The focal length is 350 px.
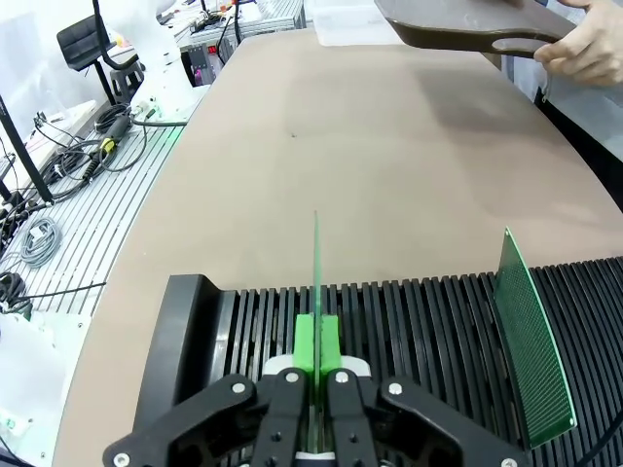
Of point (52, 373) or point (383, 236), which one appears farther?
point (52, 373)

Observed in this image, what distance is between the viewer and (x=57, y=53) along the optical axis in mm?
2188

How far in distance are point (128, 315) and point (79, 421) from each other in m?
0.114

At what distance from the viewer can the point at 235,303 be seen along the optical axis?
26.2 cm

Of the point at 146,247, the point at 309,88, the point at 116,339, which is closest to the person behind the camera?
the point at 116,339

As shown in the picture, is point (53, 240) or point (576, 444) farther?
point (53, 240)

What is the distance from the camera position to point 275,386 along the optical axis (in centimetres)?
10.0

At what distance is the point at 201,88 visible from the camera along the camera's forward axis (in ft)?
3.156

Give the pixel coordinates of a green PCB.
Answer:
(316, 277)

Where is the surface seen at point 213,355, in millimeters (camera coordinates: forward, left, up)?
(234, 70, -81)

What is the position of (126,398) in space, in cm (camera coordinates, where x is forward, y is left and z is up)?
(23.8, 15.2, -12.7)

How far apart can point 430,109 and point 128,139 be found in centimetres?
77.8

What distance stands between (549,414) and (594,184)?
1.172 feet

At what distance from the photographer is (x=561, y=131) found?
1.513ft

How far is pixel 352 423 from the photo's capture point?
83mm

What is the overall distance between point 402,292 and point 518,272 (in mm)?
97

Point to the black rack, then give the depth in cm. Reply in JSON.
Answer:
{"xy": [419, 326], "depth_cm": 23.3}

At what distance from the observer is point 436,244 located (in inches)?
12.08

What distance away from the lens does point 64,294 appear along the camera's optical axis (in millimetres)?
497
